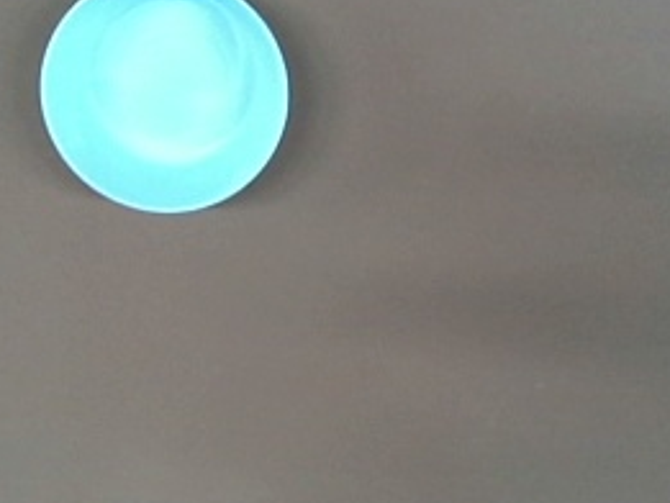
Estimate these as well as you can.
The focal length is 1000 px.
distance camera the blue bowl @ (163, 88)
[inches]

Maybe 20 in.

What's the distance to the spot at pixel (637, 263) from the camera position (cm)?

The depth is 57 cm.

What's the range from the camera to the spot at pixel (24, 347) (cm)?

Estimated at 56 cm.

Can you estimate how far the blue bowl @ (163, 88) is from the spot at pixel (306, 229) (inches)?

Straight line: 4 in.

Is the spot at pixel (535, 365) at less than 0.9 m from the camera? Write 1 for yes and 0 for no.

1

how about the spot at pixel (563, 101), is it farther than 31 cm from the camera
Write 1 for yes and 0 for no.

1

